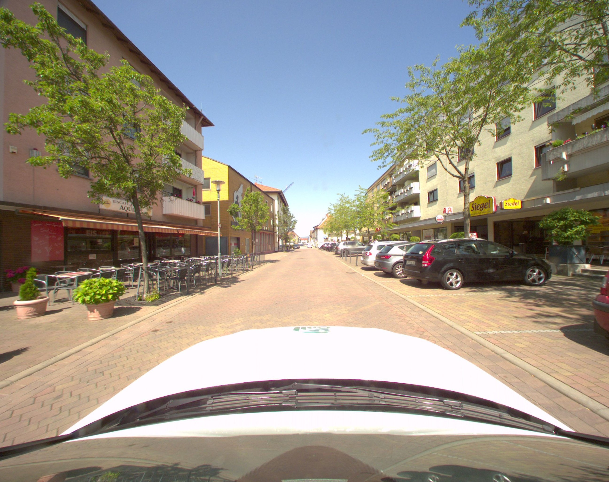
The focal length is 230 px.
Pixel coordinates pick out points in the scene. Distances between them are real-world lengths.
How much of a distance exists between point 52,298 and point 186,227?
12284 mm

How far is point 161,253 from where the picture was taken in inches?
658

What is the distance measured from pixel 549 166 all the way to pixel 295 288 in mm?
13244

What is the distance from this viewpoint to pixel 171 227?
49.0 ft

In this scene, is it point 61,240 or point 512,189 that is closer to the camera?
point 61,240

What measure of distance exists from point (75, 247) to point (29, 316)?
8.73 metres

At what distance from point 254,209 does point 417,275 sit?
13.9 m

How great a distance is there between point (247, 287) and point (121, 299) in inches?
153

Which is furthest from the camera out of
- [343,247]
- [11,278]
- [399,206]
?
[399,206]

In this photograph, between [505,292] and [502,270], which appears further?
[502,270]

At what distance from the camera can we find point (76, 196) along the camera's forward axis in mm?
9834

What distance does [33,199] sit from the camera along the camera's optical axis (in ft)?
27.7

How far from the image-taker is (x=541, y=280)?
22.5ft

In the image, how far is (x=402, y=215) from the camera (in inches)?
1190

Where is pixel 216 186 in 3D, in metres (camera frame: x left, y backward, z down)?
(4.42, -10.93, -2.50)

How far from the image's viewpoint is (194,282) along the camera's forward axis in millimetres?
9342

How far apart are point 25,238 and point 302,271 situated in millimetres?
10921

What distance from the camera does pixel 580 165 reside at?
31.3ft

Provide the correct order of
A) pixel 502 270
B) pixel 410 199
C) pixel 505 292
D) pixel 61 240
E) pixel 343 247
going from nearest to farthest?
pixel 505 292 → pixel 502 270 → pixel 61 240 → pixel 343 247 → pixel 410 199

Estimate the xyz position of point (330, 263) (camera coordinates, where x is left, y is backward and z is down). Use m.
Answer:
(-1.67, -17.43, 1.77)

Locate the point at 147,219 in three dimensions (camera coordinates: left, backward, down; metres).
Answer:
(9.69, -13.69, -1.18)

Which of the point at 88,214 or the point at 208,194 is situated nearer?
the point at 88,214

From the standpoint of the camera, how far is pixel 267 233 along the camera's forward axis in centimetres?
3942
